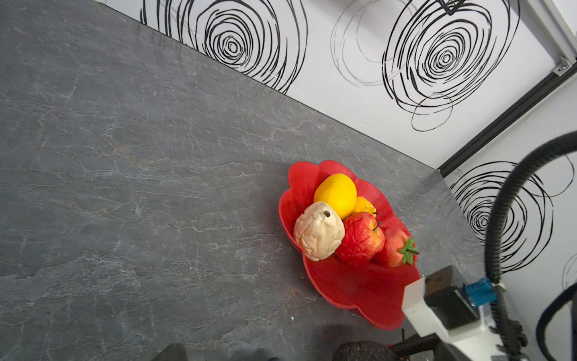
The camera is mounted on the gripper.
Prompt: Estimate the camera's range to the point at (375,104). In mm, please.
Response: Approx. 725 mm.

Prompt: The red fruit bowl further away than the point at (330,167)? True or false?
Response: False.

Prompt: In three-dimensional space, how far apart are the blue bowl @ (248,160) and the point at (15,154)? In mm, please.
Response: Blue bowl not found.

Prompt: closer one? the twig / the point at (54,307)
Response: Not in frame.

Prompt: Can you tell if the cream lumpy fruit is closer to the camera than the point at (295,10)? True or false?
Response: True.

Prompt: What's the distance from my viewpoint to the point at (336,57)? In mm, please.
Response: Approx. 636 mm.

